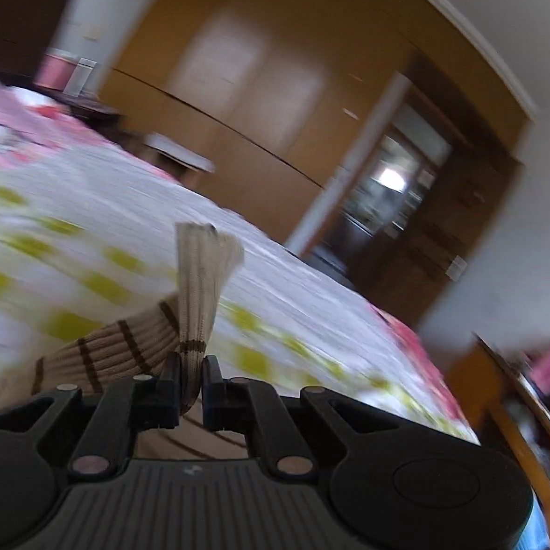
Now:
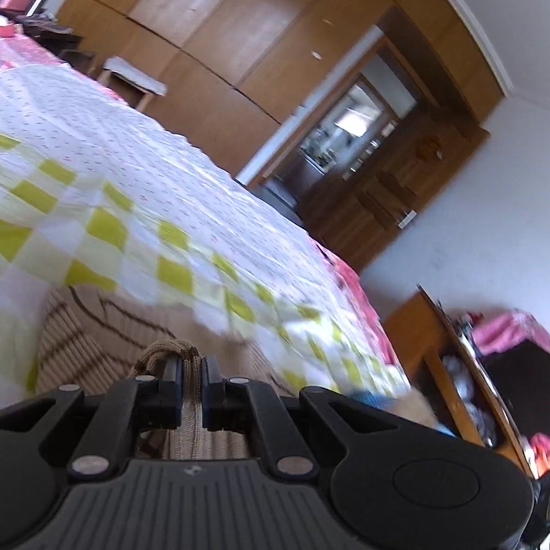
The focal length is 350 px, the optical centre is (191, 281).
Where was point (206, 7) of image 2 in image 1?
[239, 77]
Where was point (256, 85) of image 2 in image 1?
[295, 151]
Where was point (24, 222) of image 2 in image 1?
[101, 317]
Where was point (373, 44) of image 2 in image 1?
[401, 93]
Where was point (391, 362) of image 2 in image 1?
[456, 417]
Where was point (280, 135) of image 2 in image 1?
[324, 199]
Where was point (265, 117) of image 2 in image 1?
[307, 182]
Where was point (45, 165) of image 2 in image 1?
[113, 254]
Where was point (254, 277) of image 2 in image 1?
[323, 352]
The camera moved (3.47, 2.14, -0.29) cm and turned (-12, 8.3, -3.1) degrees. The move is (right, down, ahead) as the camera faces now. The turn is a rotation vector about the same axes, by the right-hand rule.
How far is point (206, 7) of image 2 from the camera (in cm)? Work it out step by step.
Same point in image 1: (239, 77)
Lens distortion: too large to triangulate
Depth ≈ 162.4 cm
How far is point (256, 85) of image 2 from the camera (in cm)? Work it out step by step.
Same point in image 1: (295, 151)
Lens distortion: too large to triangulate
Depth ≈ 193.5 cm
